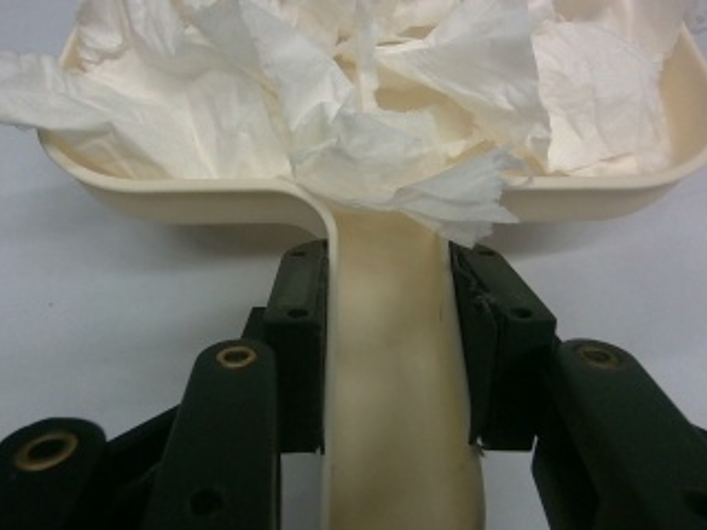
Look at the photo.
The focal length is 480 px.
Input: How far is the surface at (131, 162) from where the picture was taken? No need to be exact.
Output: 11 cm.
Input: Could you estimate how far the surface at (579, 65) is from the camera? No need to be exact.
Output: 12 cm.
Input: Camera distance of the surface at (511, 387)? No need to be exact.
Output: 7 cm.
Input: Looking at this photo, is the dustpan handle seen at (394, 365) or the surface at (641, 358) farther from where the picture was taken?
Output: The surface at (641, 358).
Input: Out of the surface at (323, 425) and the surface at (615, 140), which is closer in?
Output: The surface at (323, 425).
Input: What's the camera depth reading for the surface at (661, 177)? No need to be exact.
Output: 10 cm.
